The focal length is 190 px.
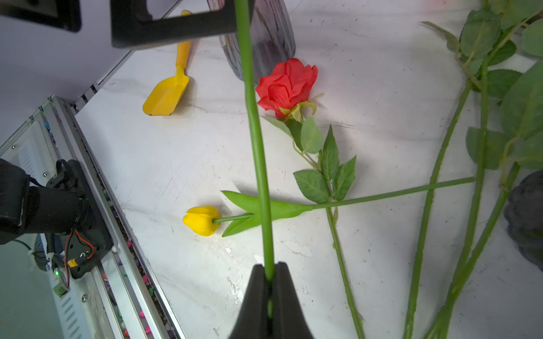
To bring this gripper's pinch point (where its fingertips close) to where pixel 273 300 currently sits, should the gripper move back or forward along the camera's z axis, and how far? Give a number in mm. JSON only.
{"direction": "back", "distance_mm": 19}

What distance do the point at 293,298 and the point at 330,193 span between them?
17.1 cm

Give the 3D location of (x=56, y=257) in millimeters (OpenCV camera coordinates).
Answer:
(-338, 137, 303)

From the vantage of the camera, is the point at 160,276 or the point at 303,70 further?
the point at 160,276

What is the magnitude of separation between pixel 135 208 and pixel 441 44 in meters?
0.486

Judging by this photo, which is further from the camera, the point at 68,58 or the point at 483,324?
the point at 68,58

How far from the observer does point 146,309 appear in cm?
25.2

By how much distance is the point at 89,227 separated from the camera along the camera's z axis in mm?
303

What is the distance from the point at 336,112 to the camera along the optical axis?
25.9cm

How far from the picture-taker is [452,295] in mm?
175

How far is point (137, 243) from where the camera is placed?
289 mm

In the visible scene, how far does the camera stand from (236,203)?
233 millimetres

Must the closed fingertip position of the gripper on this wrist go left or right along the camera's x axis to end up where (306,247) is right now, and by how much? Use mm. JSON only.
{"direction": "right", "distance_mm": 45}

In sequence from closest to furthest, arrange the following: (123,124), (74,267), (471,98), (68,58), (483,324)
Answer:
(483,324) < (471,98) < (74,267) < (123,124) < (68,58)

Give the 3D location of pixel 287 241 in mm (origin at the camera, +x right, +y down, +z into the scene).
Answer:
(23, 86, 231)

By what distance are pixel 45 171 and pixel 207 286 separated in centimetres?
41.1

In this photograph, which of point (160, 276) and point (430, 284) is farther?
point (160, 276)

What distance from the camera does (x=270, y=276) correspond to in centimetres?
8.1

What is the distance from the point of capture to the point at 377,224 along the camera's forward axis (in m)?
0.211

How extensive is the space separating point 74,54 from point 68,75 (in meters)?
0.050

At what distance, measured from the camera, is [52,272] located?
0.304 m

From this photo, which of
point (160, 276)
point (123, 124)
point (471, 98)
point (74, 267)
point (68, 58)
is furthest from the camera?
point (68, 58)

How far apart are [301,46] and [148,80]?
304 millimetres

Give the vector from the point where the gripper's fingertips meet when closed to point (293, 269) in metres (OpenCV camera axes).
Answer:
(0.028, 0.061, 0.125)

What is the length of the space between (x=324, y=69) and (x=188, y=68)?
24.7 cm

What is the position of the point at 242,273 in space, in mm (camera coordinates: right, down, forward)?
(-31, 123, 234)

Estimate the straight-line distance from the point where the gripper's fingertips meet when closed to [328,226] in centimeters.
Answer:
14.7
